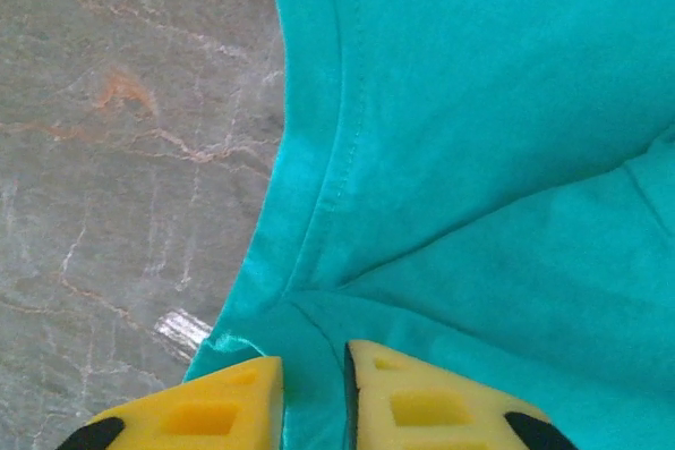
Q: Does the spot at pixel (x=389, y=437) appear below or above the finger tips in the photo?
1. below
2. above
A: 1. below
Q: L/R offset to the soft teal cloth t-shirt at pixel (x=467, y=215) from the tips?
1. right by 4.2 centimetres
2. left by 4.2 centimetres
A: 1. right by 4.2 centimetres
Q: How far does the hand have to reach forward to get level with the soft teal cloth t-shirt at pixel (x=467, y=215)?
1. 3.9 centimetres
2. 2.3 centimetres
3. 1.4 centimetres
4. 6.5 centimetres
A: 1. 3.9 centimetres
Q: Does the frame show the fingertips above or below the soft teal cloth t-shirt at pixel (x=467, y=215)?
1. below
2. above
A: 1. below
